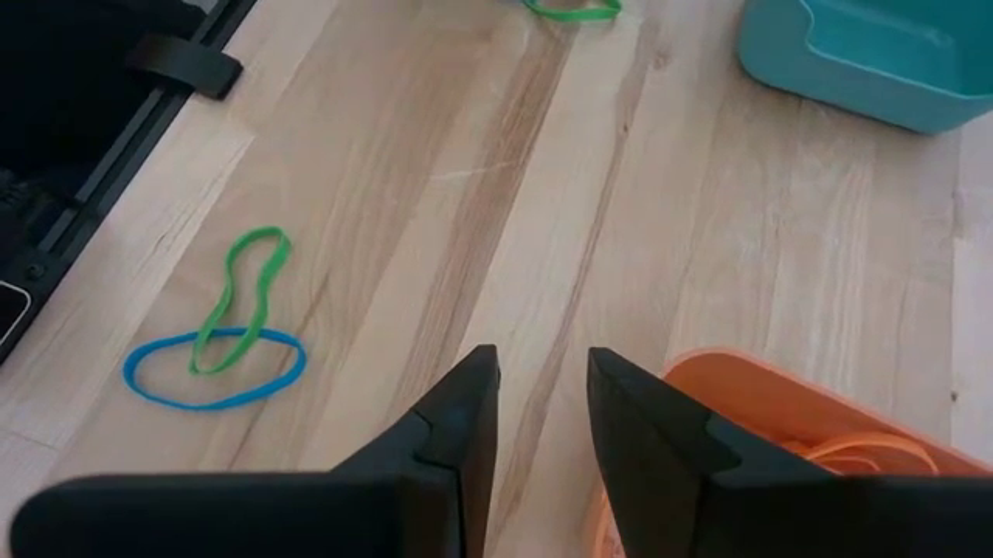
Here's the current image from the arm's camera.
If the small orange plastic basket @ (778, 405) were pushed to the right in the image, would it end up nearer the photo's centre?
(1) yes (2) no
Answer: (2)
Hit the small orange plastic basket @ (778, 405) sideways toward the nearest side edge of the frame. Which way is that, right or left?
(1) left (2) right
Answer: (2)
